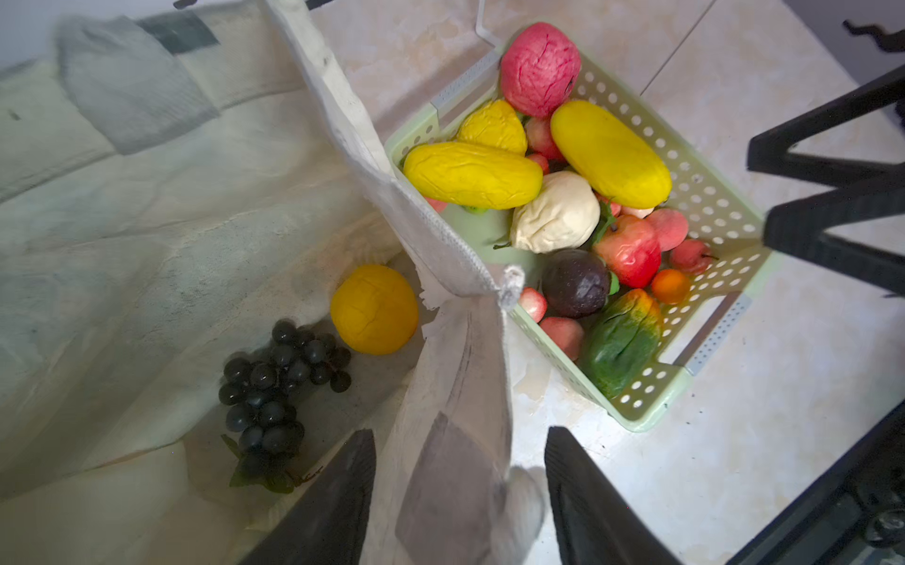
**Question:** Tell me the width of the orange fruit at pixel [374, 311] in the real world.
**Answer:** 0.069 metres

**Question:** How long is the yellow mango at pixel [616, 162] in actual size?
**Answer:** 0.118 metres

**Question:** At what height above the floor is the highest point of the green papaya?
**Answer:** 0.081 metres

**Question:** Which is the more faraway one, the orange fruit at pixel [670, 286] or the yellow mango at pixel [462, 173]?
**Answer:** the orange fruit

